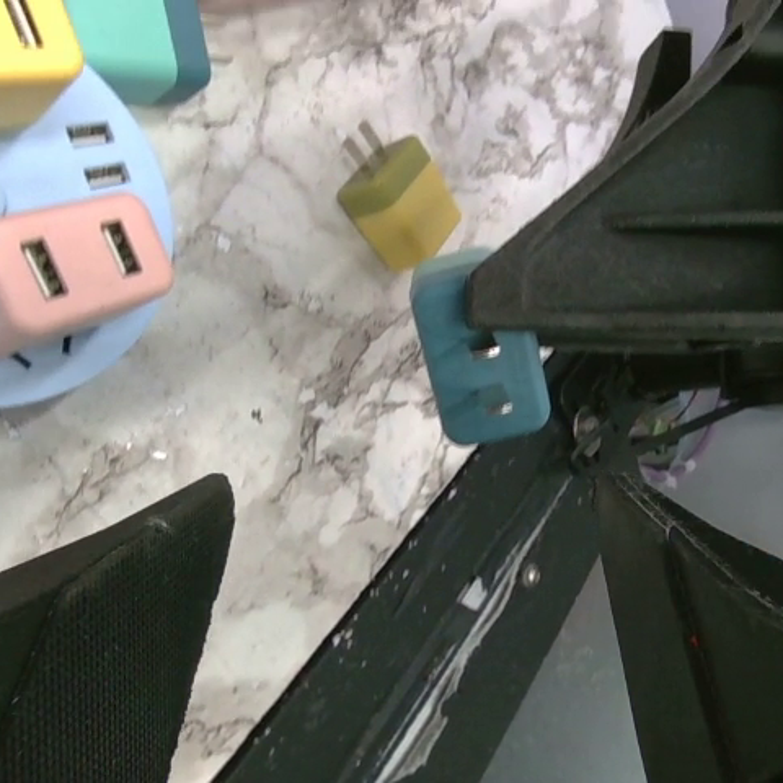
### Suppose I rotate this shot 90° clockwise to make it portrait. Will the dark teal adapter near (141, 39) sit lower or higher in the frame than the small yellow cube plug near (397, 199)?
Higher

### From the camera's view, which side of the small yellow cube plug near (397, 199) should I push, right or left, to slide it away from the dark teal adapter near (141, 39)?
Left

